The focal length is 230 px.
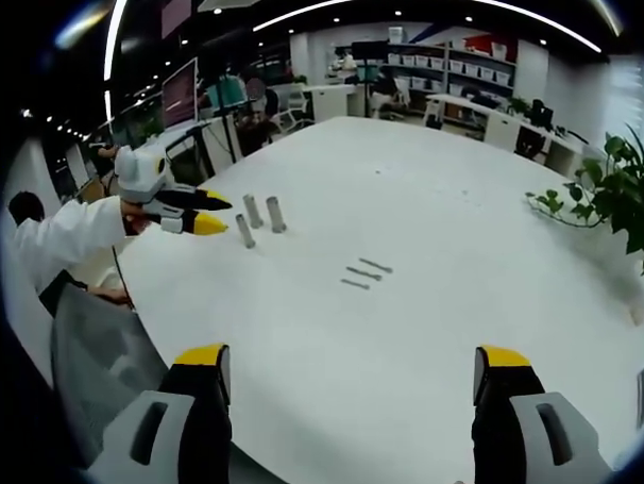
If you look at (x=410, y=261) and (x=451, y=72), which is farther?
(x=451, y=72)

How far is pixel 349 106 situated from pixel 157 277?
158.31 inches

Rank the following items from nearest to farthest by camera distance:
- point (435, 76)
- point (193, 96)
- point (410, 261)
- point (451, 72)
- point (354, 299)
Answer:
point (354, 299)
point (410, 261)
point (193, 96)
point (451, 72)
point (435, 76)

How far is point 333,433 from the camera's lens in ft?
0.54

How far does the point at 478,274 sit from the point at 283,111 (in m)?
2.65

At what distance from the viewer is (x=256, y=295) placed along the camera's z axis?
0.30 meters

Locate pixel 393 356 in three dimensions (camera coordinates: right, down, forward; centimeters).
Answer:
(7.8, 12.8, 21.8)

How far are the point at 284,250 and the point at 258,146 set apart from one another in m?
2.28

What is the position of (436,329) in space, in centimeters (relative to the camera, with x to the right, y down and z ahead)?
(13.6, 10.5, 23.2)

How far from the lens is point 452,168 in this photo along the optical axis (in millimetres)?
535

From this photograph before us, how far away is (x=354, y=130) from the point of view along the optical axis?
0.84 m

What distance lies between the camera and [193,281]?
0.33m

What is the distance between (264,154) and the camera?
2.372ft

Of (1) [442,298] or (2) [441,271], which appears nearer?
(1) [442,298]

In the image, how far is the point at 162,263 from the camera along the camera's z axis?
379 millimetres

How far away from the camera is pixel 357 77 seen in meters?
3.34

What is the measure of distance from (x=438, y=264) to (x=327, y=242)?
0.18 m

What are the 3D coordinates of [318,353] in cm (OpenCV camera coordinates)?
(-0.6, 12.6, 23.3)

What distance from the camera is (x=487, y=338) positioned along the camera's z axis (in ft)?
0.67

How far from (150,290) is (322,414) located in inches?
14.44

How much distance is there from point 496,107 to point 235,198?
378.4 centimetres

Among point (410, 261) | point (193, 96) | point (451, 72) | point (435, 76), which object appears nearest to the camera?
point (410, 261)

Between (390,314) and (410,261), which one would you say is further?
(410,261)
